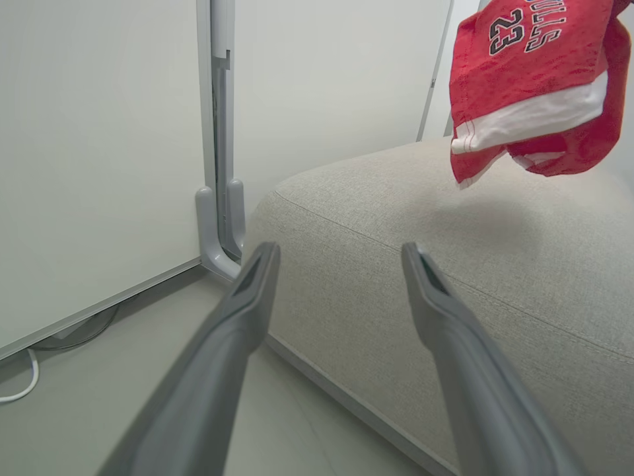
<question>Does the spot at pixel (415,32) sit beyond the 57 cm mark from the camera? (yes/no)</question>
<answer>Yes.</answer>
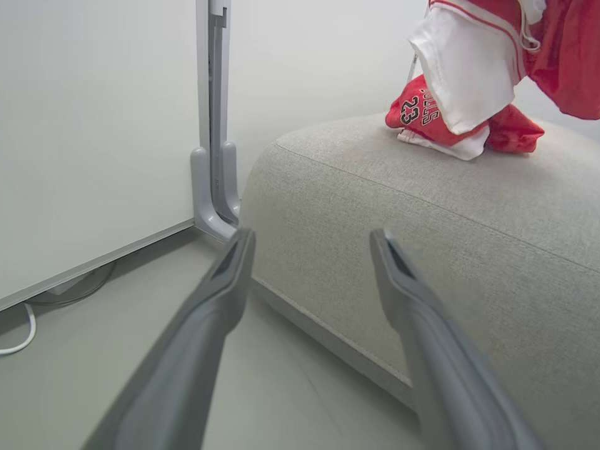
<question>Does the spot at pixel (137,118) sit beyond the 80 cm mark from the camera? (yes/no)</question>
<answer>No.</answer>
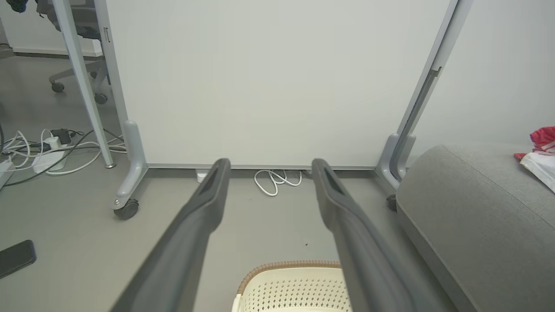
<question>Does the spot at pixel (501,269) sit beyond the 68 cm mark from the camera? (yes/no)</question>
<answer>No.</answer>
